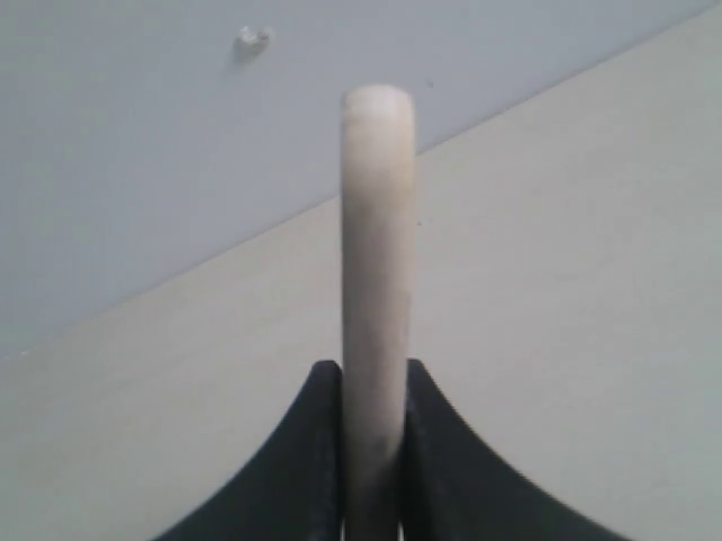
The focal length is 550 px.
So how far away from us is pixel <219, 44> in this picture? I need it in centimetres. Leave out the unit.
33.7
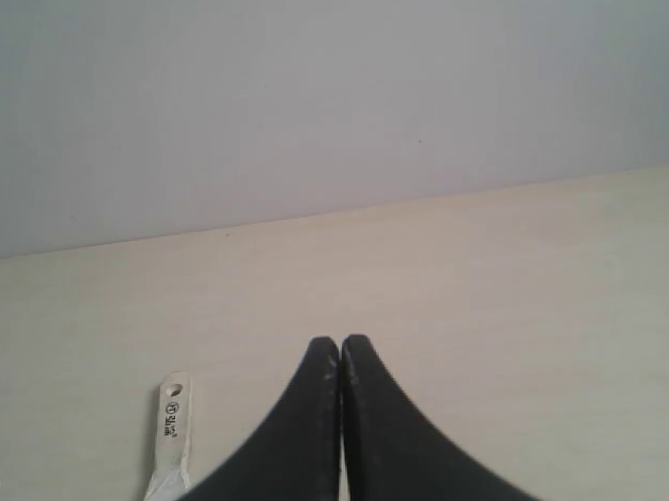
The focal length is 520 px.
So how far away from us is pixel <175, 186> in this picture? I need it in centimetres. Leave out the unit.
65.0
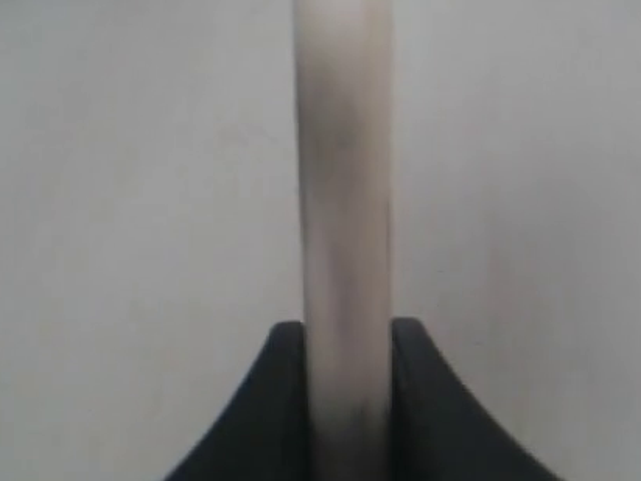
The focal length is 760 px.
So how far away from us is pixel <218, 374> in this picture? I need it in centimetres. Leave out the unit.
29.8
